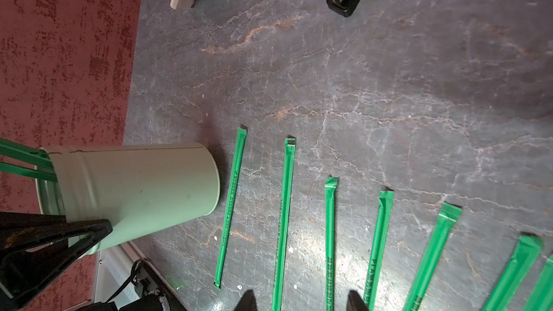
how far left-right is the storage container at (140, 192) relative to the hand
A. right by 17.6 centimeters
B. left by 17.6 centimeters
B. left by 17.6 centimeters
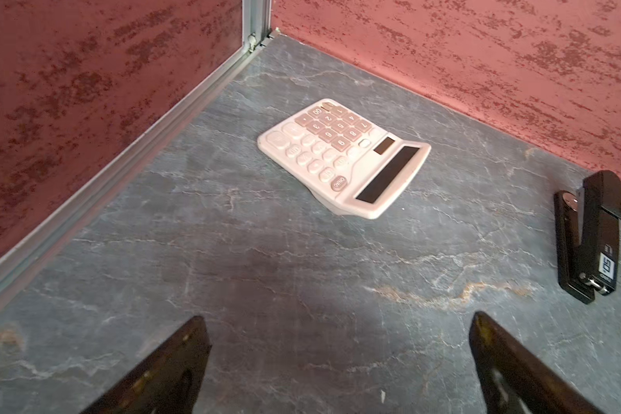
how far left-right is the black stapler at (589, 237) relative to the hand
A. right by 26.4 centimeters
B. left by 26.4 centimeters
A. right by 26.4 centimeters
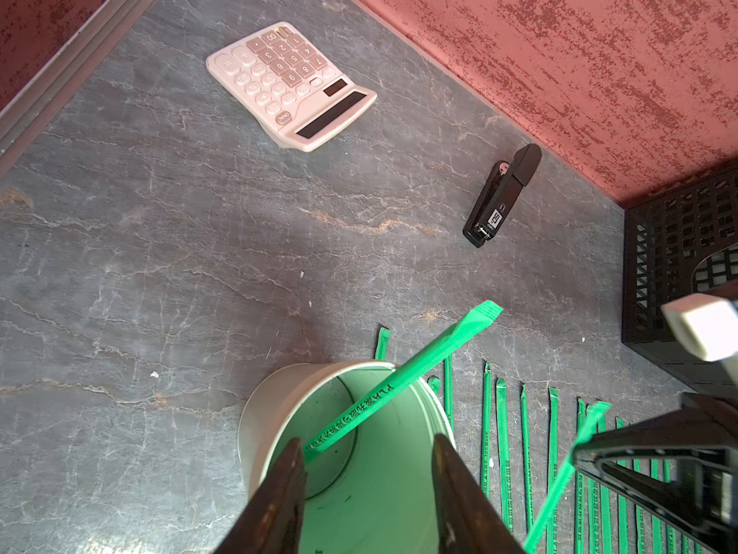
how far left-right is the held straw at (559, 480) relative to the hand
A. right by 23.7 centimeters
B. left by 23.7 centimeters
A. right by 23.7 centimeters
